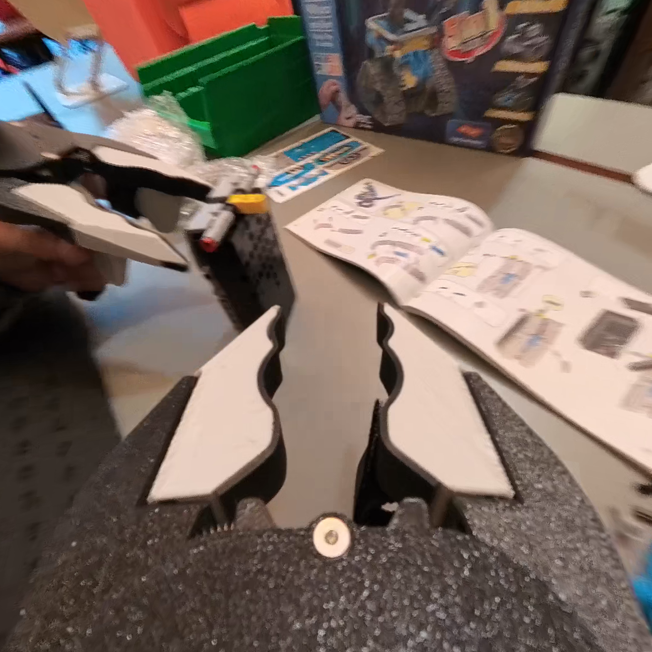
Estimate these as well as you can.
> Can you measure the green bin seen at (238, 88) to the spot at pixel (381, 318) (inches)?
18.3
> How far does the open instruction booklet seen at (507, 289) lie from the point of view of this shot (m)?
0.237
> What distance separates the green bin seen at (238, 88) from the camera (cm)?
43.8
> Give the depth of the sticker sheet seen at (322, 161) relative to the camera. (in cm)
44.7
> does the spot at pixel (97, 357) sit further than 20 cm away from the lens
Yep.
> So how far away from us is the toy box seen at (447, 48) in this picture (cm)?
34.2
